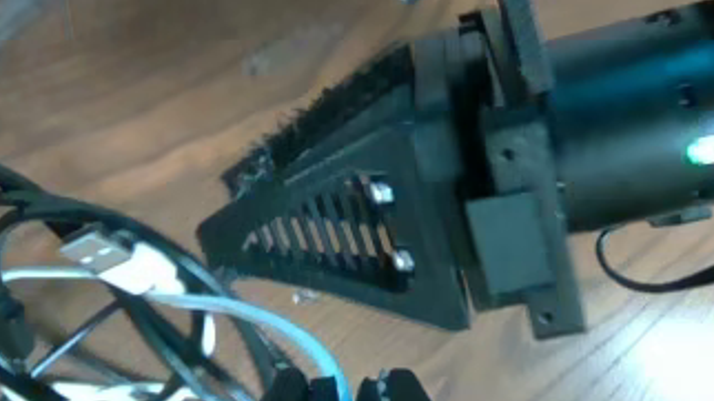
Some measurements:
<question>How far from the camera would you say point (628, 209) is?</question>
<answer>It's about 19.1 cm away.</answer>
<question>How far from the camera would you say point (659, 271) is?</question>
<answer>It's about 58.5 cm away.</answer>
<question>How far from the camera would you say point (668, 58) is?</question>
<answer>It's about 18.5 cm away.</answer>
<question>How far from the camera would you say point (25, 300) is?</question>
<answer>It's about 33.0 cm away.</answer>
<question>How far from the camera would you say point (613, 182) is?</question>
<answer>It's about 18.6 cm away.</answer>
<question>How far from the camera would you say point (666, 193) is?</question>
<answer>It's about 18.8 cm away.</answer>
